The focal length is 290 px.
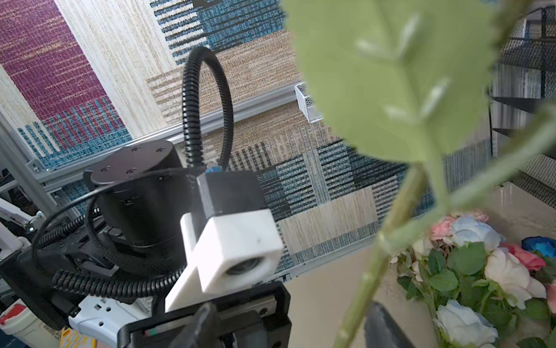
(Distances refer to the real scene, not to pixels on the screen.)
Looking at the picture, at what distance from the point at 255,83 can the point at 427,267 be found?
47.6cm

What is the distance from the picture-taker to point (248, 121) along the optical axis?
617 mm

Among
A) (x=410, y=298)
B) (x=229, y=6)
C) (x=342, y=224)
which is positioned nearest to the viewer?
(x=229, y=6)

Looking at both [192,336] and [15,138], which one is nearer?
[192,336]

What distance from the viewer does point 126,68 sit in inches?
21.21

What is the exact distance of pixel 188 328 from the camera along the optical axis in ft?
0.275

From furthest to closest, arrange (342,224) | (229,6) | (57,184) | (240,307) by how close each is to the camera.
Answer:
(342,224)
(57,184)
(229,6)
(240,307)

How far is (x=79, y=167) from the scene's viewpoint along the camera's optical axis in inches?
23.16

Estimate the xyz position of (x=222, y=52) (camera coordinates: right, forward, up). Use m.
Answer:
(-0.107, 0.550, 0.220)

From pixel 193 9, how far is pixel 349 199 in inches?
20.93

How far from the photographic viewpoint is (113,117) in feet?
1.876

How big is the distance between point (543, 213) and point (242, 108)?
0.688m

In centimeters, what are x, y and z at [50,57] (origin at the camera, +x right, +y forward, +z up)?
(-39.8, 51.3, 19.2)

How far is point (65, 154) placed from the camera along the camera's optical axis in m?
0.588

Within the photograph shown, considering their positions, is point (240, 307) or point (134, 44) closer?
point (240, 307)

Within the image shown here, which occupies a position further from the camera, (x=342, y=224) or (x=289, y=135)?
(x=342, y=224)

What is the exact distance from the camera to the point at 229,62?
1.836 ft

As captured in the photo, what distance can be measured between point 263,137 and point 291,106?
0.090 meters

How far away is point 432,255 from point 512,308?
0.439 ft

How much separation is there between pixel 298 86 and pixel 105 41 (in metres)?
0.354

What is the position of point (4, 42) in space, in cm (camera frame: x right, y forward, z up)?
(-45.8, 49.5, 20.7)

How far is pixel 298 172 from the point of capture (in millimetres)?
691

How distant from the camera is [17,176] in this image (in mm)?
566
